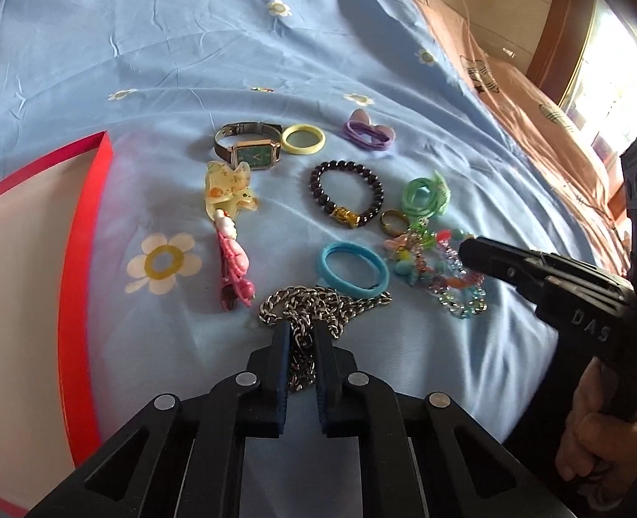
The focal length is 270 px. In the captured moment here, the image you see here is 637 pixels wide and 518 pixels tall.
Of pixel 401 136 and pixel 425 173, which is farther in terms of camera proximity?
pixel 401 136

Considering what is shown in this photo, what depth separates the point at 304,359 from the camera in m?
0.12

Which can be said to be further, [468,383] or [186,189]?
[186,189]

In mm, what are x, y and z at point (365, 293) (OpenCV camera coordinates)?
(25, 18, 139)

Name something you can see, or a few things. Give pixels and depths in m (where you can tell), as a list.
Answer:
- yellow ring (303, 139)
- red box (83, 244): 0.112 m
- silver chain necklace (312, 306)
- purple hair tie (366, 133)
- small ring (394, 220)
- pink clip (235, 270): 0.126 m

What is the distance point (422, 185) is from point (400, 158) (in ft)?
0.19

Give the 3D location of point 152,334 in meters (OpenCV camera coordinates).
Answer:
(-0.080, 0.037, 0.108)

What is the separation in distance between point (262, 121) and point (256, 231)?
136 mm

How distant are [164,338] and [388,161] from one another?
225 millimetres

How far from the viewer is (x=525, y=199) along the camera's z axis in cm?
35.5

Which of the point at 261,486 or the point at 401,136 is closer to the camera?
the point at 261,486

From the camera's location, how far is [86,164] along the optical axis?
0.542 ft

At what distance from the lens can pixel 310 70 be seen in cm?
36.6

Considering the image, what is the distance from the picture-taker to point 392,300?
0.475 ft

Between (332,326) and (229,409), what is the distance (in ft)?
0.24

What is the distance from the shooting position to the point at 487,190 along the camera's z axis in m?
0.24

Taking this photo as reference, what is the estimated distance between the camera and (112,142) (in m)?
0.18

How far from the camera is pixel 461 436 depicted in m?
0.05
